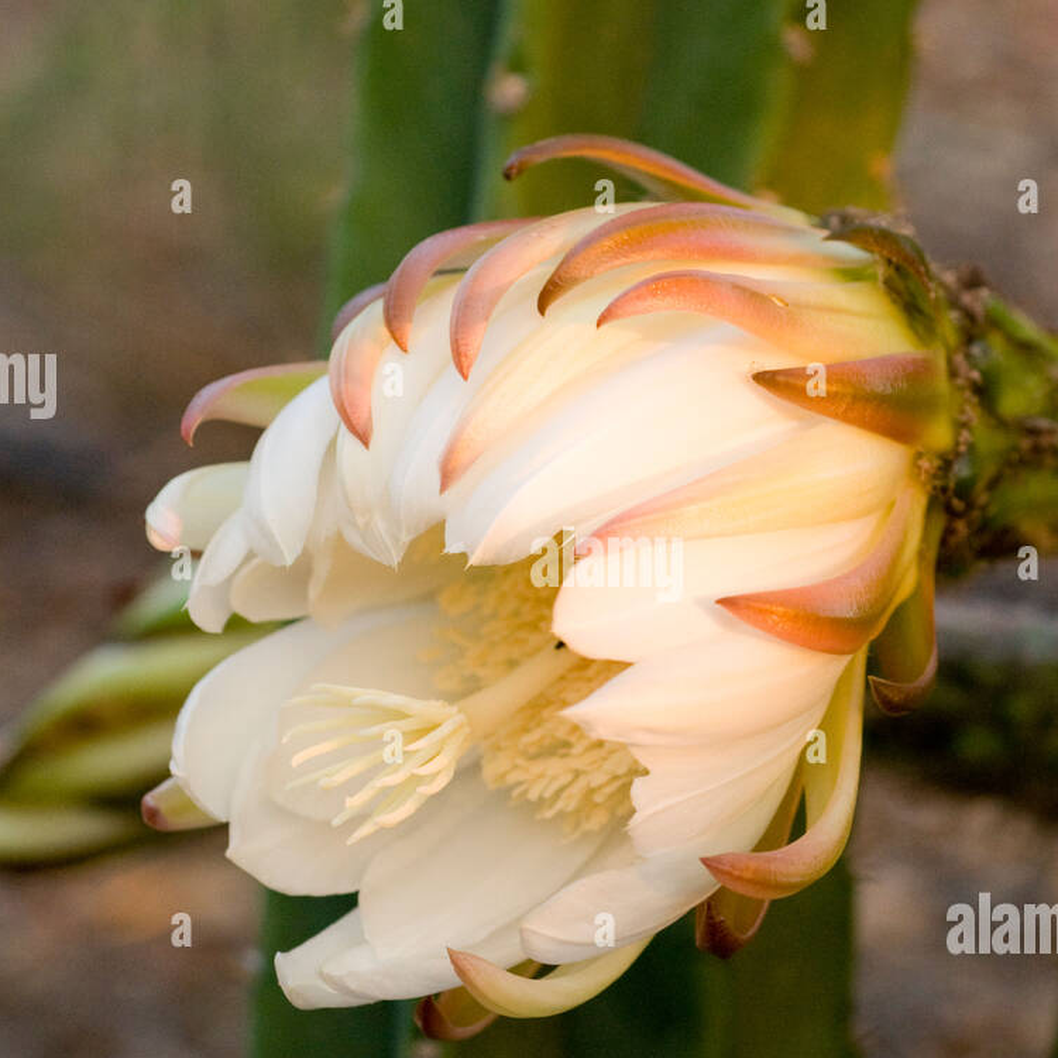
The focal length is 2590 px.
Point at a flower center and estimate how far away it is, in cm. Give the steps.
Location: (402, 739)
Endpoints: (285, 786), (576, 665)
Size in the image = sqrt((576 - 285)**2 + (786 - 665)**2) = 315 px
True size ~ 5.2 cm
Depth = focal length * true size / size in the image = 2590 * 5.2 / 315 = 42.8 cm
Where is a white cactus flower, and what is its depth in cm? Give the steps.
Location: (563, 591)
Endpoints: (289, 992), (807, 223)
Size in the image = sqrt((807 - 289)**2 + (992 - 223)**2) = 927 px
True size ~ 15.1 cm
Depth = focal length * true size / size in the image = 2590 * 15.1 / 927 = 42.2 cm
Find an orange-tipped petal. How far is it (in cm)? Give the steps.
Location: (758, 500)
Endpoints: (581, 539), (903, 476)
Size in the image = sqrt((903 - 581)**2 + (539 - 476)**2) = 328 px
True size ~ 5.2 cm
Depth = focal length * true size / size in the image = 2590 * 5.2 / 328 = 41.1 cm
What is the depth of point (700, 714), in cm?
40.2
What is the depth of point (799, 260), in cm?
44.0
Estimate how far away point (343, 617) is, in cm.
45.1
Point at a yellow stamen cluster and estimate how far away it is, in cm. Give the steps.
Location: (466, 721)
Endpoints: (289, 752), (618, 666)
Size in the image = sqrt((618 - 289)**2 + (752 - 666)**2) = 340 px
True size ~ 5.7 cm
Depth = focal length * true size / size in the image = 2590 * 5.7 / 340 = 43.4 cm
